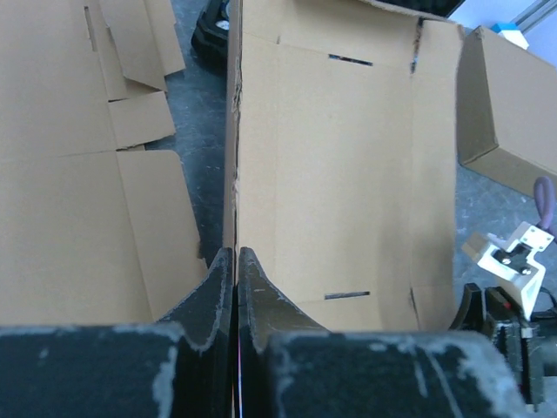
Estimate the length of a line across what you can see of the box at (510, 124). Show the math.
Real size ≈ 28.9 cm
Endpoints: (486, 29), (528, 195)
Apparent size = sqrt((528 - 486)^2 + (195 - 29)^2) = 171 px
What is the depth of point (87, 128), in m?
0.361
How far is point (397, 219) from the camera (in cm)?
39.3
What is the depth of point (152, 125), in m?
0.377
